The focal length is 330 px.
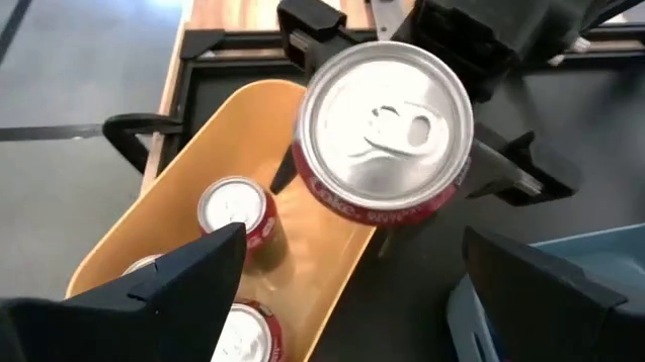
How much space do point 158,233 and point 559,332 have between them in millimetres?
294

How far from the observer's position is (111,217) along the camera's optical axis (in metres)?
1.244

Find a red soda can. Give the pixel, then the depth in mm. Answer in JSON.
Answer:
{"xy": [384, 119], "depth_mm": 120}

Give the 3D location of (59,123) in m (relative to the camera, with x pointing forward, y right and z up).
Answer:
(1.411, -1.132, 0.246)

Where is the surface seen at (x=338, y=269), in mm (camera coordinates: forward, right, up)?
(354, 18, -96)

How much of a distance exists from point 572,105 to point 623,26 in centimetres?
19.7

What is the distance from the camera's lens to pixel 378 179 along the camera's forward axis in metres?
0.120

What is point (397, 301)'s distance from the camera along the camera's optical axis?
1.134ft

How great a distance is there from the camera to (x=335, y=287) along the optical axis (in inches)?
13.05

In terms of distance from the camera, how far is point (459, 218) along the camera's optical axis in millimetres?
389

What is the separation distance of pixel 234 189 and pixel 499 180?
0.631ft

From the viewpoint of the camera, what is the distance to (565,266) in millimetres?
74

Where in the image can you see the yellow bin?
(202, 181)

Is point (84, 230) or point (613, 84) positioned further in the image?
point (84, 230)

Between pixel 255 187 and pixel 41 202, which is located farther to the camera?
pixel 41 202

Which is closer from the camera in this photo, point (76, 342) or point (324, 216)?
point (76, 342)

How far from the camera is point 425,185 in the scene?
0.119m

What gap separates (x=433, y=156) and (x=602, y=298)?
68 millimetres

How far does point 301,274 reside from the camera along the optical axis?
1.166ft
